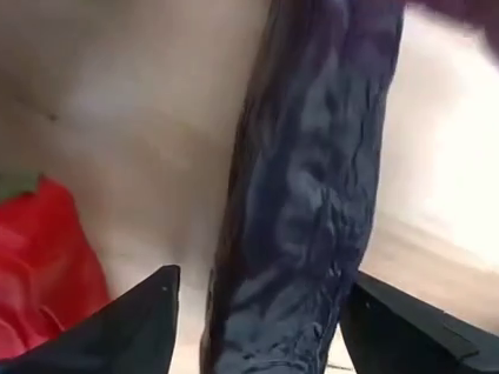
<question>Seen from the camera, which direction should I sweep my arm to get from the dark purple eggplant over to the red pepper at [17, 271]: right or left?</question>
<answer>left</answer>
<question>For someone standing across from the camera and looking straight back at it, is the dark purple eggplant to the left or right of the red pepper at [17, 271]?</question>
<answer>left</answer>
